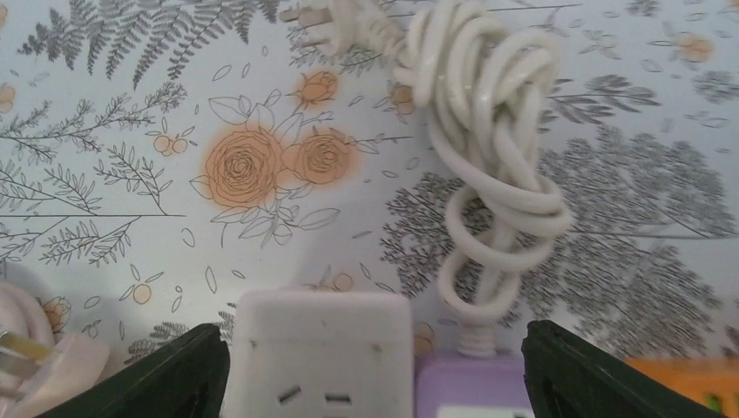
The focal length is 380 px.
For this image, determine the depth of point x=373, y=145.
The depth of point x=373, y=145 is 7.3 inches.
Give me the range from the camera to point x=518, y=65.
The camera is separated from point x=518, y=65 by 5.6 inches.
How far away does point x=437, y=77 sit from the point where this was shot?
Point x=437, y=77 is at a depth of 6.1 inches.
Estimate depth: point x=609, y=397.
The z-distance from the camera to point x=609, y=397 is 2.6 inches.
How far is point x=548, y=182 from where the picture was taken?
Measured from the camera, point x=548, y=182 is 5.9 inches away.
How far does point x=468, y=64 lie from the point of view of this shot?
The camera is separated from point x=468, y=64 by 6.0 inches.
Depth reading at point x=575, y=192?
The range from the camera to point x=575, y=192 is 6.8 inches.
